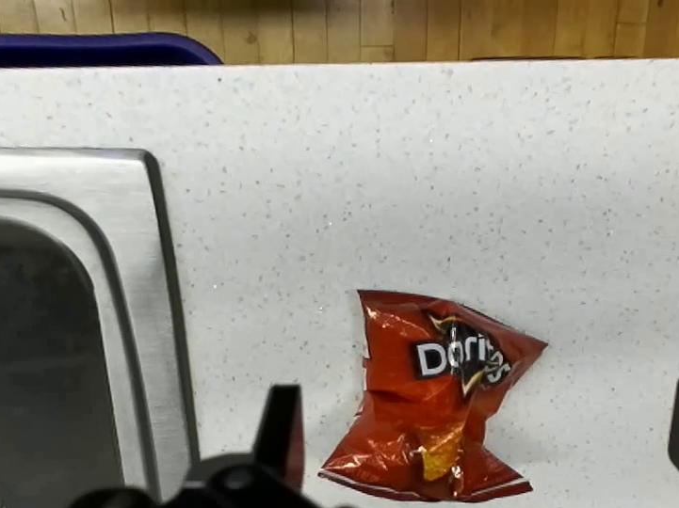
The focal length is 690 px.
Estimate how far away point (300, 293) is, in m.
0.425
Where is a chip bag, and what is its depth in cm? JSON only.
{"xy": [428, 405], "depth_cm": 41.5}
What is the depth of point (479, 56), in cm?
126.6
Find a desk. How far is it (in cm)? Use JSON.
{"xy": [643, 215], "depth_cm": 44.1}
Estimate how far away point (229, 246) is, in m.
0.408
